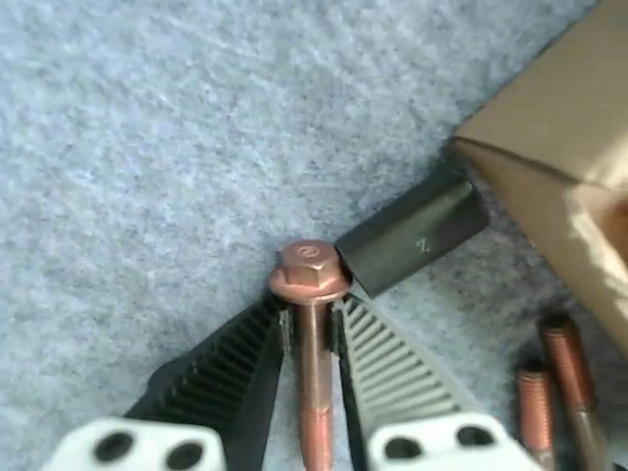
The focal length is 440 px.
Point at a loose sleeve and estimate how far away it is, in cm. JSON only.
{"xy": [412, 236], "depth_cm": 10.5}
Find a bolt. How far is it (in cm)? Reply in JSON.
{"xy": [314, 393], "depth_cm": 11.8}
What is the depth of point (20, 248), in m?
0.11
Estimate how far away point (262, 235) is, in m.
0.12
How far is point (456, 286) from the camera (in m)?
0.12
